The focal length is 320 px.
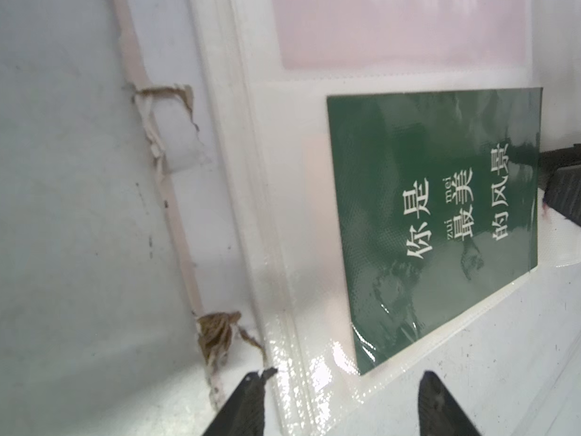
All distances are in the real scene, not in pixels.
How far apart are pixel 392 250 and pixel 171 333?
0.08 m

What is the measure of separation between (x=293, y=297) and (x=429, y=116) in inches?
3.35

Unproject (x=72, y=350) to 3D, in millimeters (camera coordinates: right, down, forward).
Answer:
(-57, 33, 93)

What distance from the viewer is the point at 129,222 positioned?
0.310 feet

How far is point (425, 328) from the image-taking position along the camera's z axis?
145mm

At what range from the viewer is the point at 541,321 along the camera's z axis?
214mm

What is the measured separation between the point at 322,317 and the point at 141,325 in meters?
0.06

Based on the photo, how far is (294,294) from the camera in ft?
0.38

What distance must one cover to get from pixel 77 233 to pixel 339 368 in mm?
101

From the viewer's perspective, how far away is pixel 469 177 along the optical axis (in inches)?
5.26

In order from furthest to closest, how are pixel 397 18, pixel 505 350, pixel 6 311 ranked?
pixel 505 350 > pixel 397 18 > pixel 6 311

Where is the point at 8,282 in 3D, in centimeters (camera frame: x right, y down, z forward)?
(-6.6, 1.4, 8.6)

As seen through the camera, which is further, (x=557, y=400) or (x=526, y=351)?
(x=557, y=400)

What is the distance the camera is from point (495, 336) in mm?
188

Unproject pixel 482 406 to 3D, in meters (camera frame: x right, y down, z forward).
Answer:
(0.123, 0.112, 0.190)

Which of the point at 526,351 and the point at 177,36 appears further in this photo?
the point at 526,351

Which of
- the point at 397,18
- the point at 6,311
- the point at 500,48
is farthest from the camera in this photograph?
the point at 500,48

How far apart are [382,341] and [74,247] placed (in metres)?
0.12

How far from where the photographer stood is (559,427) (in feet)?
0.82

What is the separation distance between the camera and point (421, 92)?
0.383 feet

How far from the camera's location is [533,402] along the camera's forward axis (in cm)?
22.3

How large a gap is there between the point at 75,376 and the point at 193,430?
0.129 ft

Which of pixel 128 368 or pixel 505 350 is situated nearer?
pixel 128 368
